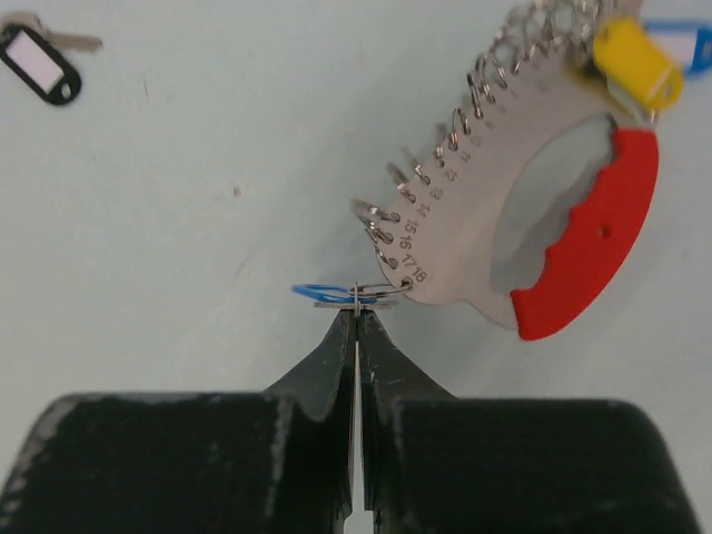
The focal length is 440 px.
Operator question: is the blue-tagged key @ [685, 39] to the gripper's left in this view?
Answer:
No.
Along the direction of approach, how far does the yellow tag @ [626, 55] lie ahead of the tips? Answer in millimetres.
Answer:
105 millimetres.
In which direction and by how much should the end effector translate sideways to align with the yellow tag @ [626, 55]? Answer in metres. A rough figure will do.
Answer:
Right by 0.11 metres.
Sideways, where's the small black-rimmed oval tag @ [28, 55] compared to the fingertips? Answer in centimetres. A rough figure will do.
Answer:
Left by 16 centimetres.
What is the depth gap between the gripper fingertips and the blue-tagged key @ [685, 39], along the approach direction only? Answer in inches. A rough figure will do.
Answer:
5 inches.
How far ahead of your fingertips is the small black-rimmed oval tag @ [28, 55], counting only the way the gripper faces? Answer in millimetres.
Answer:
137 millimetres.
